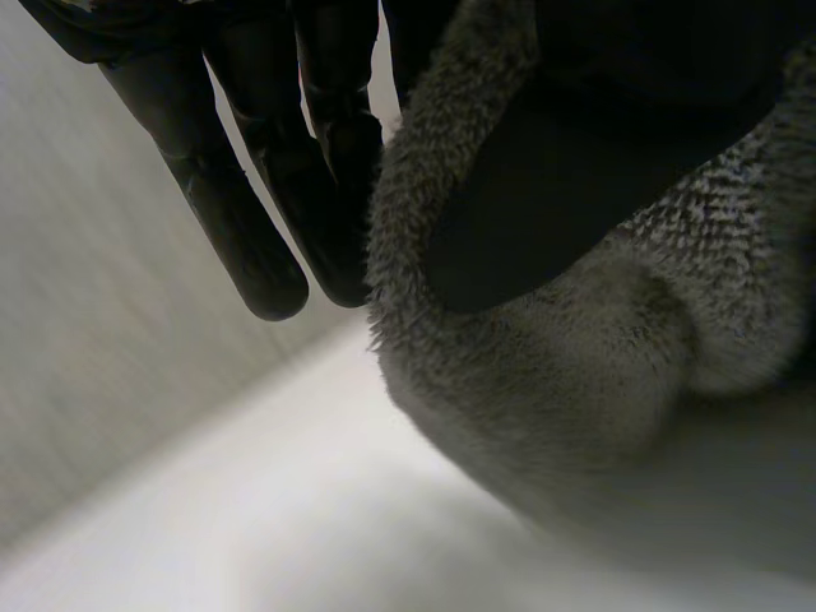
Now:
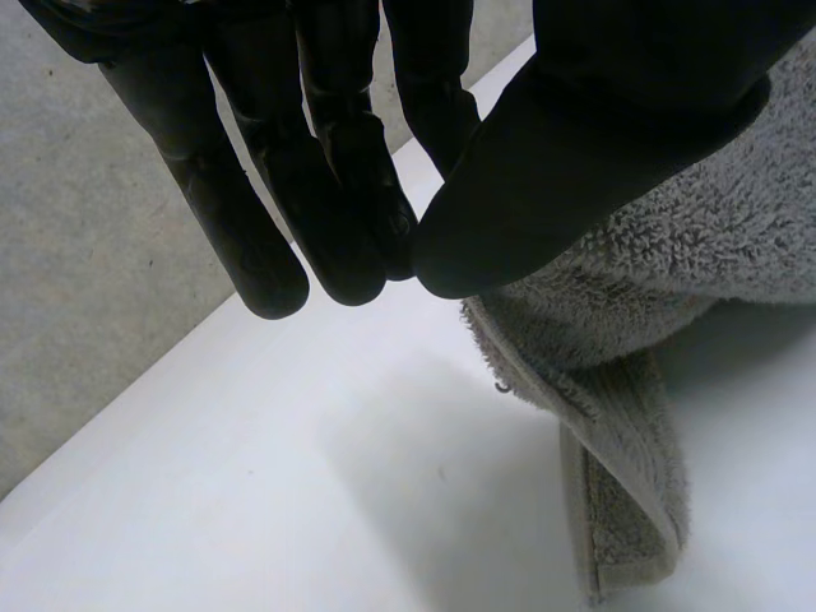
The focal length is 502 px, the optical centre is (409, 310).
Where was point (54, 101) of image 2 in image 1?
out of view
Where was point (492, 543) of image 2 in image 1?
out of view
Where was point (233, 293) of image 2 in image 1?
[173, 459]
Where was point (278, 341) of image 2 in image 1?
[221, 555]
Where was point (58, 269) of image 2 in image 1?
out of view
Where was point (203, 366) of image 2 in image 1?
[92, 581]
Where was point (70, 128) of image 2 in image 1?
[0, 222]
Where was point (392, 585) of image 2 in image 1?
out of view
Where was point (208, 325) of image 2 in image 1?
[124, 505]
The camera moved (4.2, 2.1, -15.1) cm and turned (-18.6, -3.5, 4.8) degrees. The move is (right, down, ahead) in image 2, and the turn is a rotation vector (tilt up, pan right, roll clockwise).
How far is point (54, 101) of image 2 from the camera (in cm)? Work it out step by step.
Same point in image 1: out of view, so can't triangulate
Depth by eye ≈ 54.8 cm
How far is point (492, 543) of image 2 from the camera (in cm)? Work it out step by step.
Same point in image 1: out of view, so can't triangulate
Depth by eye ≈ 21.3 cm
